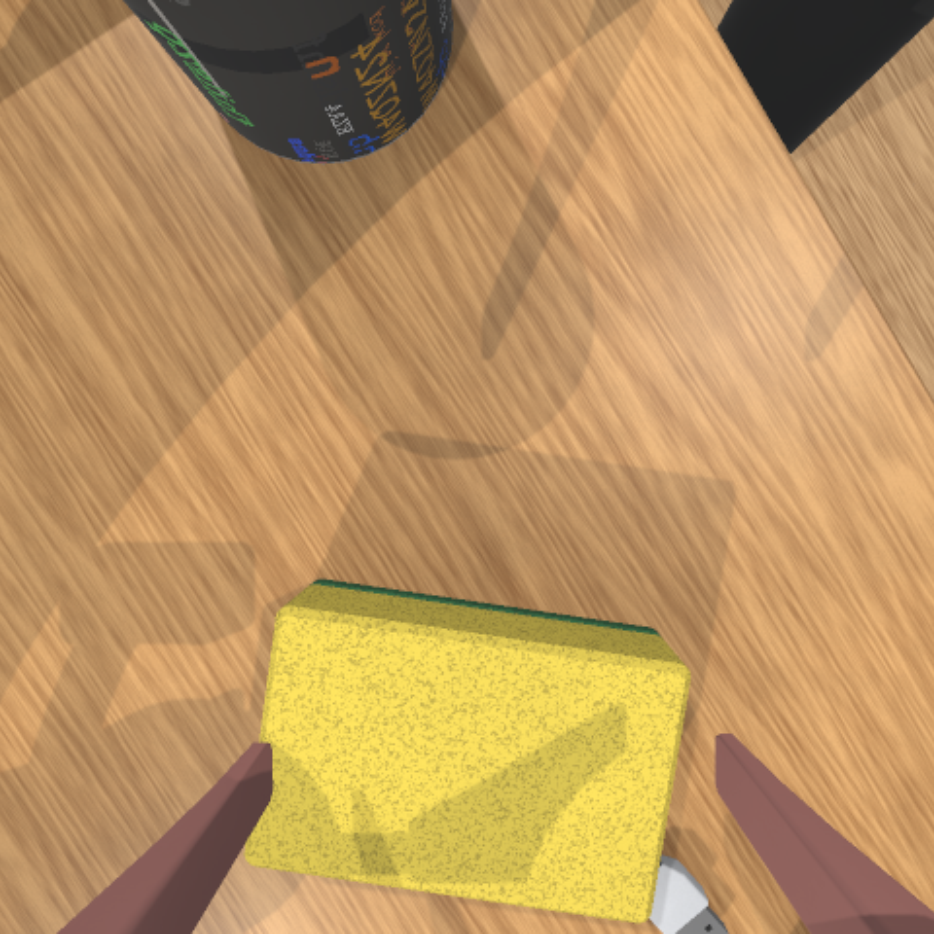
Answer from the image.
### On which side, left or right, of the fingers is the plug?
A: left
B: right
B: right

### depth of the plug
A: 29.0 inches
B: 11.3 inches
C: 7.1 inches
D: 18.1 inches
C: 7.1 inches

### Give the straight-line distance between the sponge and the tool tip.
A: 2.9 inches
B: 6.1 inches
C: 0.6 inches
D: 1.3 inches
D: 1.3 inches

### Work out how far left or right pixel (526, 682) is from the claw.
Right: 0.3 inches.

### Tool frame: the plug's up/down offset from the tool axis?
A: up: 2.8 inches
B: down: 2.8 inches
B: down: 2.8 inches

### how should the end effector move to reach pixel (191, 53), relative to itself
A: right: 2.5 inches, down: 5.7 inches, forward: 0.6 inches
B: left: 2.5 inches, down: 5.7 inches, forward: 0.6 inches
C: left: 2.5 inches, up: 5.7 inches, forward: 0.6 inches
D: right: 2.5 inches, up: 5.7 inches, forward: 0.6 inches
C: left: 2.5 inches, up: 5.7 inches, forward: 0.6 inches

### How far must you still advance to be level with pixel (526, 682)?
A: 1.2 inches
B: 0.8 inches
A: 1.2 inches

